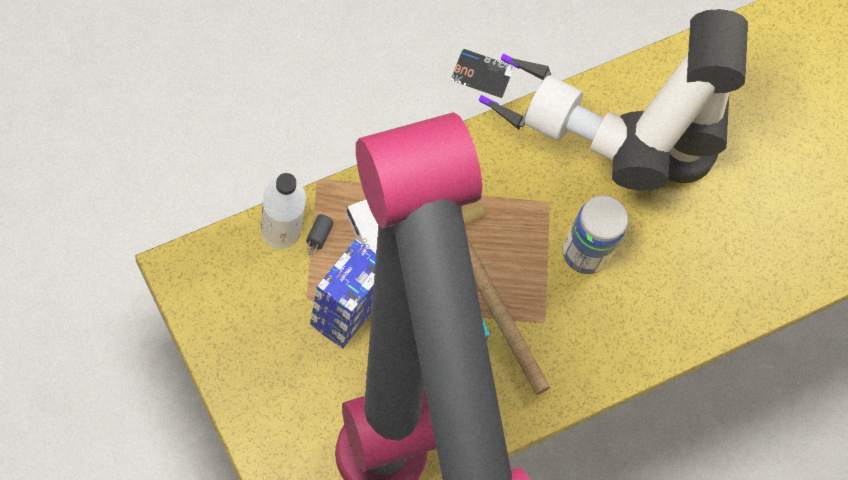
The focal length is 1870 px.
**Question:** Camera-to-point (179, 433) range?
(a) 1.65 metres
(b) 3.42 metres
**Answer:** b

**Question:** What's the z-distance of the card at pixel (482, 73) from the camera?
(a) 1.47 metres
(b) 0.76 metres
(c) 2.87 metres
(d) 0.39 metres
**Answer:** c

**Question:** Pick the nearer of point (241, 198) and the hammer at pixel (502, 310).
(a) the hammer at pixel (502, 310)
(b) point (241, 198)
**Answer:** a

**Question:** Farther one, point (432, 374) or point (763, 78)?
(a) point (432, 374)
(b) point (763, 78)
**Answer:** b

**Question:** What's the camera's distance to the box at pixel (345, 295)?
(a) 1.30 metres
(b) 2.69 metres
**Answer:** b

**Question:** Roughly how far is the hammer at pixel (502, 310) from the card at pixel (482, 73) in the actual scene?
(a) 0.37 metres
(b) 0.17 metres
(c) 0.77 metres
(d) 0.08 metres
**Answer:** a

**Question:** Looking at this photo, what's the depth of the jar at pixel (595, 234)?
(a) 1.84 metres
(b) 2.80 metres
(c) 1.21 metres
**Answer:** b

